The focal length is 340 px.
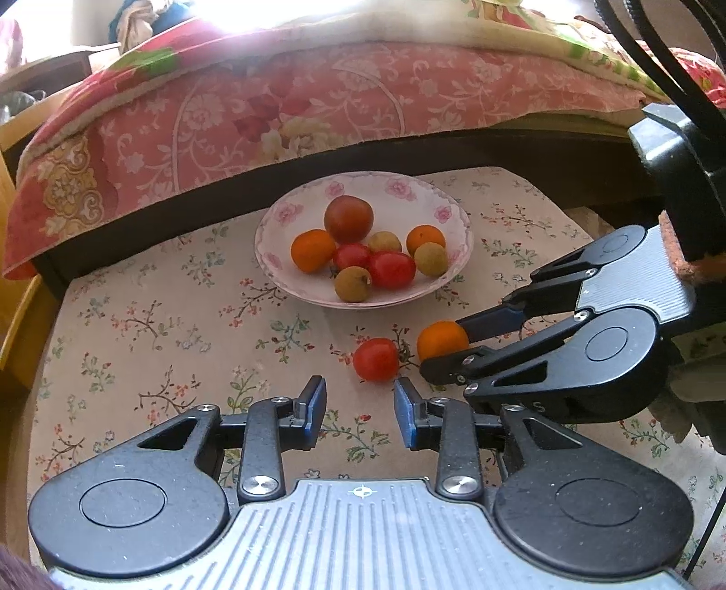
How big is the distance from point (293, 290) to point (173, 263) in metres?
0.165

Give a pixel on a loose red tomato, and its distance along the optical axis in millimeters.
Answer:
[375, 360], 208 millimeters

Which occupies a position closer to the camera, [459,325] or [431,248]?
[459,325]

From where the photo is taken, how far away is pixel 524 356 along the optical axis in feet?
0.457

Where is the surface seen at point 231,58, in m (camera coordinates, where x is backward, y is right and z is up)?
(-0.248, -0.130, 0.244)

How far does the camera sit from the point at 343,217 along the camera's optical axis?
0.905 ft

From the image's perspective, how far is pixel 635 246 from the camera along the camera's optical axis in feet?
0.430

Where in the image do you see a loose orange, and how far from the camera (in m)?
[441,339], 0.210 m

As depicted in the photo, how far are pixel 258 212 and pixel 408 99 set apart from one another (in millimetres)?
207

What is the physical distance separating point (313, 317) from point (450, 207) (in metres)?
0.158

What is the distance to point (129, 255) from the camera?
0.319 meters

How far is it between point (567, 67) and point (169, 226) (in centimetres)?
58.9

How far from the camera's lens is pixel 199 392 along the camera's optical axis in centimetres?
21.4

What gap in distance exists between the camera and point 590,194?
1.684 ft

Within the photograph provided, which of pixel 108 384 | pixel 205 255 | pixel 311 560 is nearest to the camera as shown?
pixel 311 560

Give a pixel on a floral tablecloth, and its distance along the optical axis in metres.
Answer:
(159,318), 0.260 metres

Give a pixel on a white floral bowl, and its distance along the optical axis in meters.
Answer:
(447, 213), 0.296 meters

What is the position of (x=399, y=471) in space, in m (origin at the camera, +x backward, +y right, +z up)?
(-0.181, 0.021, -0.095)

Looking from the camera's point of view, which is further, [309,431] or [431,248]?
[431,248]

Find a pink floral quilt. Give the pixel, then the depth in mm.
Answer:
[272, 105], 286 mm

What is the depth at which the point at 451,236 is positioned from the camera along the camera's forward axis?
0.917ft

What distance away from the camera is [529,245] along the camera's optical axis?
30.1 centimetres
